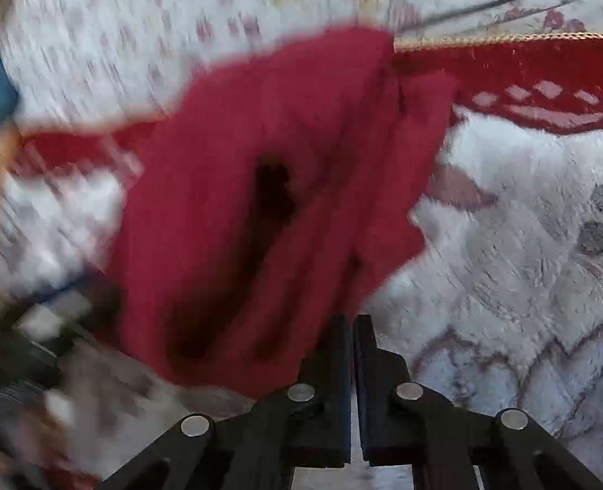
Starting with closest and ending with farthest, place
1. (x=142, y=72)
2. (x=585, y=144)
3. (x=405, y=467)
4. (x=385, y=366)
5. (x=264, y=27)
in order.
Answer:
1. (x=385, y=366)
2. (x=405, y=467)
3. (x=585, y=144)
4. (x=264, y=27)
5. (x=142, y=72)

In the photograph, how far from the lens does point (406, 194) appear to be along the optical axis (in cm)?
16.4

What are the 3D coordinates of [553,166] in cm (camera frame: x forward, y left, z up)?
(15.3, -14.5, 4.6)

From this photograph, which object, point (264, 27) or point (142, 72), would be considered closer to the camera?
point (264, 27)

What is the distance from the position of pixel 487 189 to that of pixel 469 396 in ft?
0.361

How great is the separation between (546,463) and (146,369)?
0.217 m

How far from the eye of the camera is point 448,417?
0.208 feet

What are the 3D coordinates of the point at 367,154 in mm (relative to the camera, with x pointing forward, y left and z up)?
(162, -32, 45)

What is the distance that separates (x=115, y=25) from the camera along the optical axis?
371 millimetres

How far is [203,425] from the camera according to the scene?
6.7 cm

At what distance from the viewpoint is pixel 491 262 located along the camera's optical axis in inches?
5.65

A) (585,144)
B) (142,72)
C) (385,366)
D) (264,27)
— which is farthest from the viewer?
(142,72)

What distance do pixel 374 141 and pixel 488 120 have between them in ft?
0.302

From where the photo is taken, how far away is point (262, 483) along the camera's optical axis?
0.052 metres

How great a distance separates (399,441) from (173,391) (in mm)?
158

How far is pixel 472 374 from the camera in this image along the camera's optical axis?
0.403 ft

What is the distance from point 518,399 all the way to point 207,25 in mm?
436

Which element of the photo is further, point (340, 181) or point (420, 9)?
point (420, 9)

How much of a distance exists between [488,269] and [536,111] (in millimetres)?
132

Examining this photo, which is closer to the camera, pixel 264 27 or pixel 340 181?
pixel 340 181

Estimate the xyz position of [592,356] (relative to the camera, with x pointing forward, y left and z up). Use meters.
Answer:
(0.098, -0.121, -0.050)

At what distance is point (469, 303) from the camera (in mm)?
138

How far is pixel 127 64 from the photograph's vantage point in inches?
15.67
